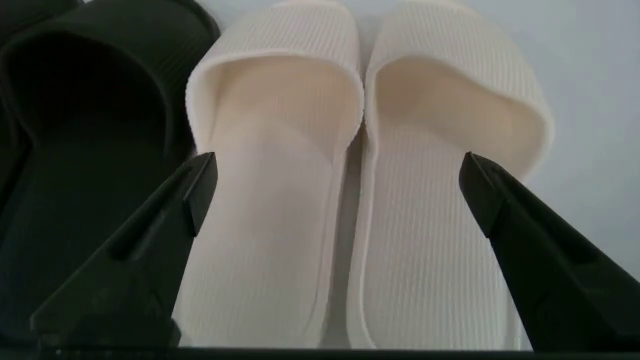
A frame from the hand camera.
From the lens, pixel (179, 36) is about 20.3 cm away.
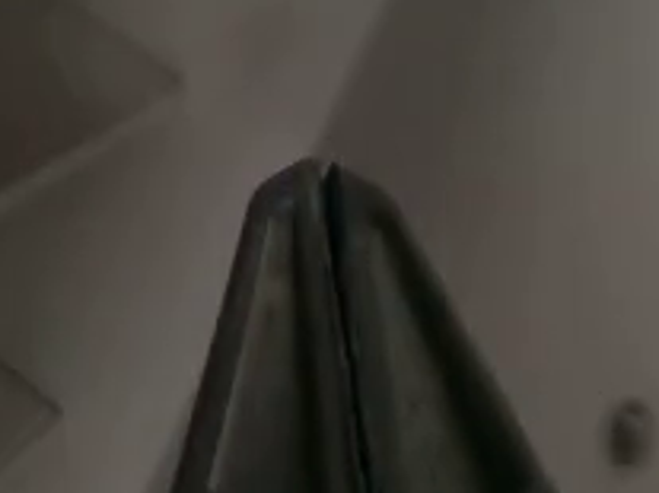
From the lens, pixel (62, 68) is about 37.3 cm away.
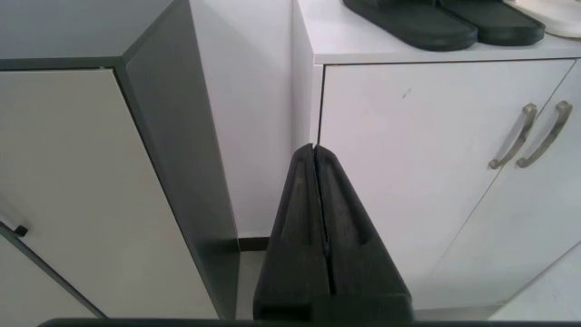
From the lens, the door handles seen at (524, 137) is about 30.3 cm away.
